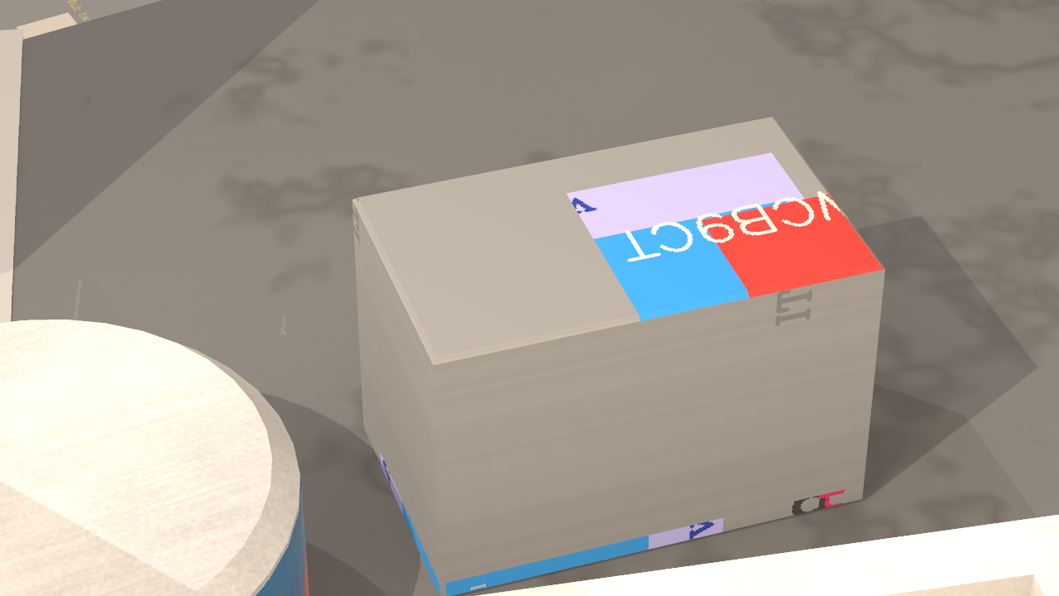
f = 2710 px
How far is the box at (614, 351) from pixel (873, 348)? (in cm) Number only.

4.6

Say the depth of the box at (614, 351). (in cm) Number only.

41.7

Check which of pixel (875, 35) and pixel (872, 570) is farther from the camera.

pixel (875, 35)

Less than 110 cm between the lens and pixel (271, 19)? Return a boolean.

True

How much more distant from the viewpoint is pixel (842, 194) than pixel (873, 348)? (in cm) Number only.

9.1

Work out how much farther pixel (551, 88) lies from the camera than pixel (633, 522) does. (in cm) Number only.

11.5

Please estimate how far pixel (875, 35) lies from pixel (872, 570). (in cm) Number only.

25.5

